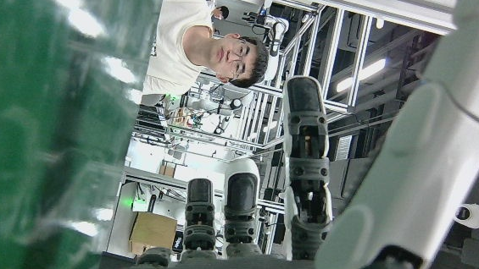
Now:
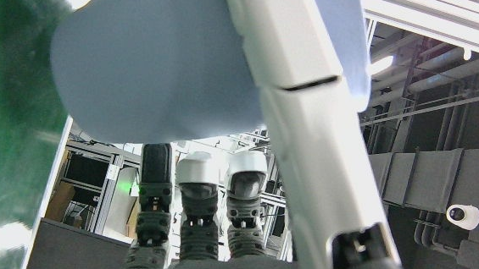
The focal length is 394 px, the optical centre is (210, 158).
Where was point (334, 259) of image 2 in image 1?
on the gripper
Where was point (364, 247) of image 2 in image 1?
on the gripper
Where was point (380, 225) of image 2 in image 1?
on the gripper
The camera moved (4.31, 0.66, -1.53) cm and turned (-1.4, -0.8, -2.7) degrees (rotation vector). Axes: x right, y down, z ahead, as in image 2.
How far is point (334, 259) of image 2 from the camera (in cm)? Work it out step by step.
In image 1: it moves with the camera, so can't triangulate
Depth by eye: about 7.3 cm
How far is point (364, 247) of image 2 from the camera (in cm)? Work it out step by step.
In image 1: it moves with the camera, so can't triangulate
Depth by eye: about 7.2 cm
